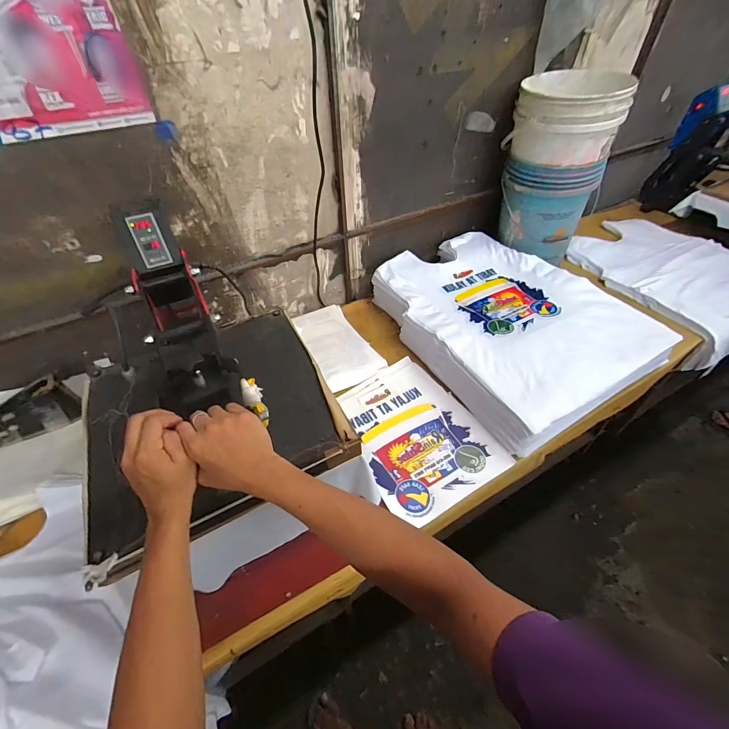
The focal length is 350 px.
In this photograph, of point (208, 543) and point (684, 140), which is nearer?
point (208, 543)

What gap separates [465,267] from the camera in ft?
4.017

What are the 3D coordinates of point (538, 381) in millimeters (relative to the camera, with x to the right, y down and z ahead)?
(418, 42, 843)

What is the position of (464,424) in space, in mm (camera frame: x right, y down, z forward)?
(257, 153, 899)

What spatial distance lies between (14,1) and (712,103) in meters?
2.757

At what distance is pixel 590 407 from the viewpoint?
33.56 inches

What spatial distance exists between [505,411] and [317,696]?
1088 mm

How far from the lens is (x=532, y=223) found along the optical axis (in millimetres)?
1219

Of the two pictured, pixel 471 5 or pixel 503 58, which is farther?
pixel 503 58

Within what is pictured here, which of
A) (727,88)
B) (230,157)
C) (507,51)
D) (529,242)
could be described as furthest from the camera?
(727,88)

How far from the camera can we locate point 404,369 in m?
1.035

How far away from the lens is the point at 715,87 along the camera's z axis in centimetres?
179.3

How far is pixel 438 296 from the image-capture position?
1.113 m

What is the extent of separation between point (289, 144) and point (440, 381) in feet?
2.412

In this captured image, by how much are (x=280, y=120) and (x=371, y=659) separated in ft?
5.286

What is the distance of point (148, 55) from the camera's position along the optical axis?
667 millimetres

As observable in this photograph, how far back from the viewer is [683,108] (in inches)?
69.62

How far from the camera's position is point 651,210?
1.960 m

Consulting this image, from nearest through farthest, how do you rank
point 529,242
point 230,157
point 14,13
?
point 14,13
point 230,157
point 529,242

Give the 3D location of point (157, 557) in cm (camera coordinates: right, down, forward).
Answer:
(-21.0, 19.6, 35.7)

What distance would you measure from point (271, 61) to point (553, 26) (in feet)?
2.882

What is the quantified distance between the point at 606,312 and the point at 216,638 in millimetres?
1178

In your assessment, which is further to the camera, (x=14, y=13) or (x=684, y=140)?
(x=684, y=140)
